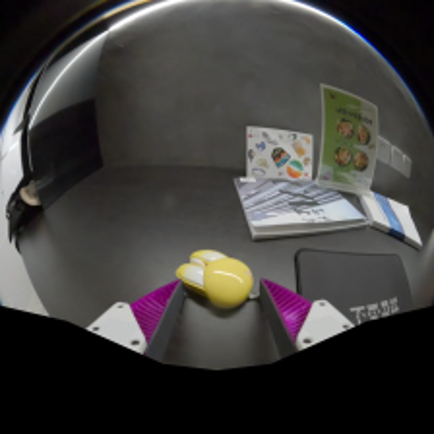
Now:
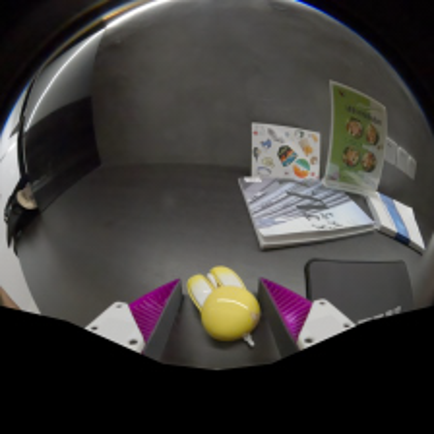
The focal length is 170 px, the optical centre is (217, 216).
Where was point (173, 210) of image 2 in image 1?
[172, 206]
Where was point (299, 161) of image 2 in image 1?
[292, 162]
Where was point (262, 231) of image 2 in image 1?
[254, 223]
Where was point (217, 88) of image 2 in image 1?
[215, 93]
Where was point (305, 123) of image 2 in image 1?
[297, 125]
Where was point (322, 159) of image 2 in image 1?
[315, 160]
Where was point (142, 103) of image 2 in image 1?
[143, 108]
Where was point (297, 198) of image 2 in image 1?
[289, 196]
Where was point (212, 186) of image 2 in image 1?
[209, 186]
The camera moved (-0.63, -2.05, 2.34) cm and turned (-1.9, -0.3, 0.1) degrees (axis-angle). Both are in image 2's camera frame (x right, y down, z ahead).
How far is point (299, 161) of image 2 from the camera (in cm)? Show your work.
In image 1: (292, 162)
Lens distortion: too large to triangulate
Estimated depth ≈ 42.3 cm
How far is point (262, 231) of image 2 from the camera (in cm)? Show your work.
In image 1: (254, 223)
Lens distortion: small
With the camera's turn undone = (254, 223) rotated by (1.9, 0.3, -0.1) degrees = (255, 217)
Shift in y = 217 - 231 = -14 px
Pixels from centre = 217 - 216 = 1 px
Depth = (focal length · move down - pixels from centre · move ahead) / shift = (170 · (-2.05) - 1 · 2.34) / (-14) = (-348.5 - 2.34) / (-14) = -350.84 / (-14) = 25.1 cm
